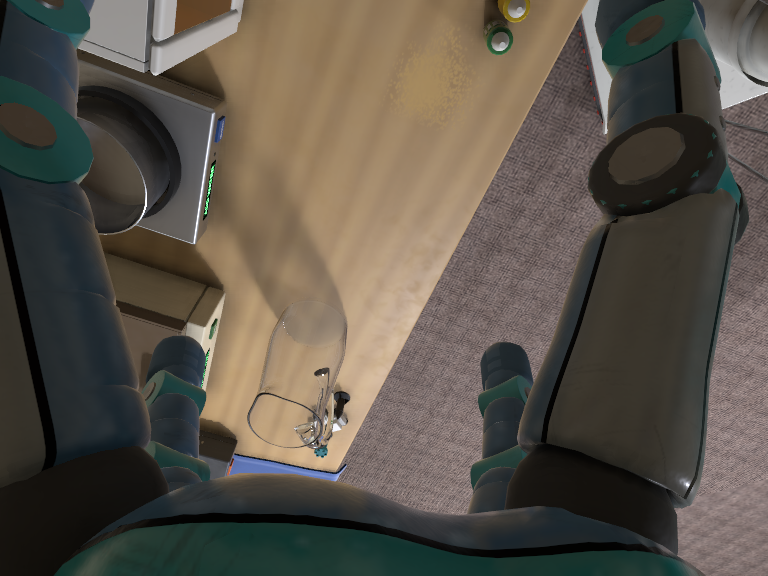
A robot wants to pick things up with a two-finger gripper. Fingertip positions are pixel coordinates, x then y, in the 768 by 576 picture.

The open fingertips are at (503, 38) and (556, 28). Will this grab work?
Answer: No

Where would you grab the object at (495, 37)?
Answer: [[478, 53], [518, 23]]

